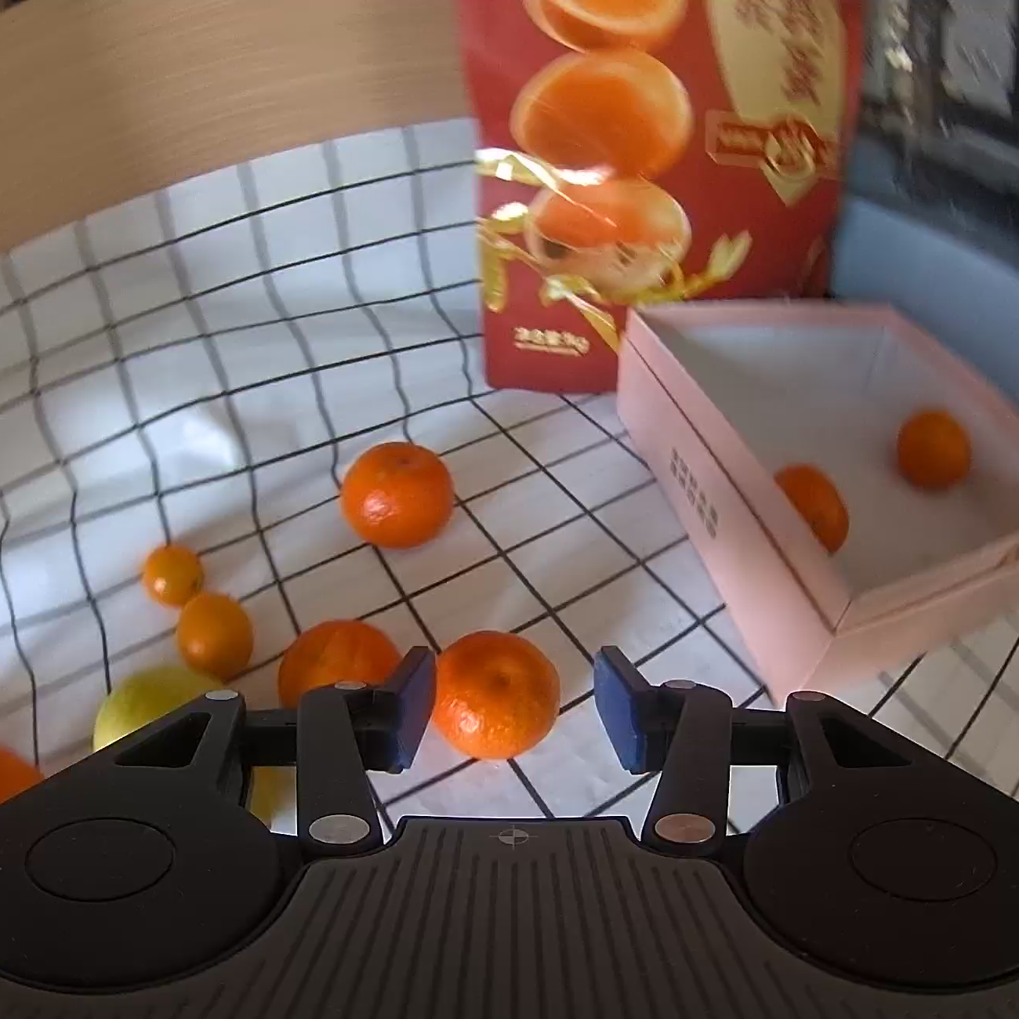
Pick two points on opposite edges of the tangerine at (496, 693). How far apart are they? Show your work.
Physical span: about 4.1 cm
Edges: (490, 759), (503, 632)
Span in pixels = sqrt((503 - 490)^2 + (759 - 632)^2) = 128 px
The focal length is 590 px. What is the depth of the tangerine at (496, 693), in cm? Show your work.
Distance from the camera = focal length * physical span / span in pixels = 590 * 4.1 / 128 = 18.9 cm
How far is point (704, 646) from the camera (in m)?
0.223
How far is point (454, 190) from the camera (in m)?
0.315
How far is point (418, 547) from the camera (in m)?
0.266
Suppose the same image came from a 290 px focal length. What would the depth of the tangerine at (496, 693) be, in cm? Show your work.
Distance from the camera = focal length * physical span / span in pixels = 290 * 4.1 / 128 = 9.3 cm
